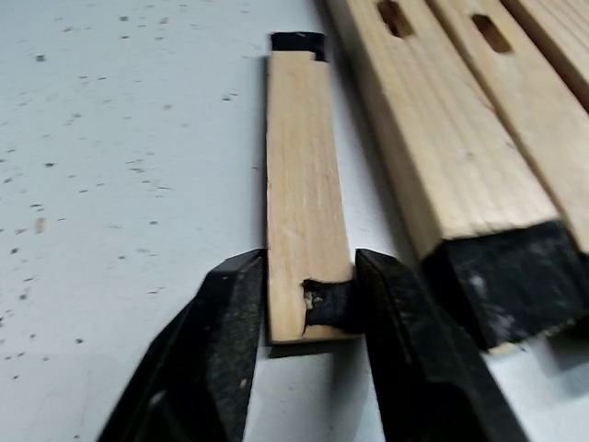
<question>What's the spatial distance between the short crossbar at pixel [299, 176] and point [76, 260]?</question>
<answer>3.4 in</answer>
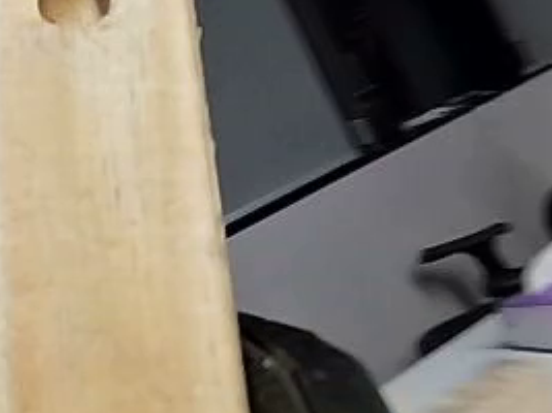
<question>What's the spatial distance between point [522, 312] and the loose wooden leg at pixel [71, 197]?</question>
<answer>31.5 in</answer>
